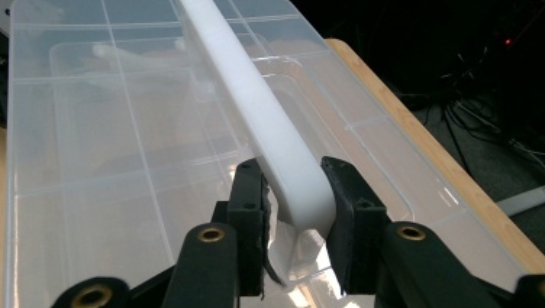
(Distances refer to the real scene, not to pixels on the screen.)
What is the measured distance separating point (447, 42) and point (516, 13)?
1.437 ft

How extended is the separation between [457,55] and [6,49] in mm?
1591

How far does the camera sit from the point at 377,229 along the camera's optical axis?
7.6 cm

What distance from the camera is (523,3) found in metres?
1.48

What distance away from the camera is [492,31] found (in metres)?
1.47

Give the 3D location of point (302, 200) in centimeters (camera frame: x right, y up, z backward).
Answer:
(0.8, -1.3, -8.9)

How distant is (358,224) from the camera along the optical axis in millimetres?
76

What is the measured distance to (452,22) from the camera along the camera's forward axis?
4.377ft

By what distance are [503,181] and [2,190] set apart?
5.588ft

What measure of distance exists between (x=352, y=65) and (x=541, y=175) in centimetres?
147.2

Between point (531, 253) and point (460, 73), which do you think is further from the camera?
point (460, 73)

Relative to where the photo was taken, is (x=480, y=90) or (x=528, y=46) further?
(x=480, y=90)

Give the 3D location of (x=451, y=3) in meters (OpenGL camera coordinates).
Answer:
(0.733, 0.617, -1.306)

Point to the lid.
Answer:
(106, 132)

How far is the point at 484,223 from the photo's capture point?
380 mm

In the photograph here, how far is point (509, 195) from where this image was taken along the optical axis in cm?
135.5

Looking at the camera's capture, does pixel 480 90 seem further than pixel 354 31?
Yes

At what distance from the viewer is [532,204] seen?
1307 mm
